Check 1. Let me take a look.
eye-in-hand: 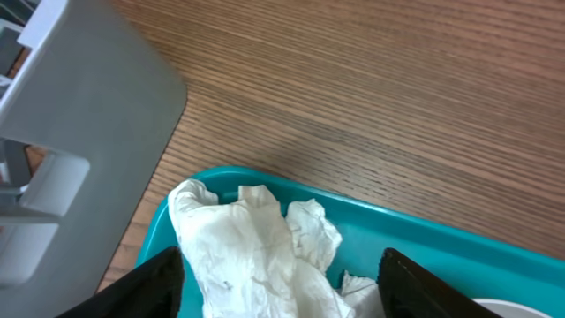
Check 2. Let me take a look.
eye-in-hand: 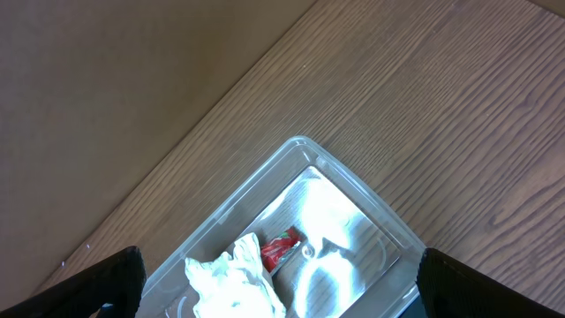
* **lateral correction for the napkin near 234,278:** Left.
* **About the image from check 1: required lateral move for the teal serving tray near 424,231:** Right.
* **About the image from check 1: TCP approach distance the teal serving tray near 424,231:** 6.2 centimetres.
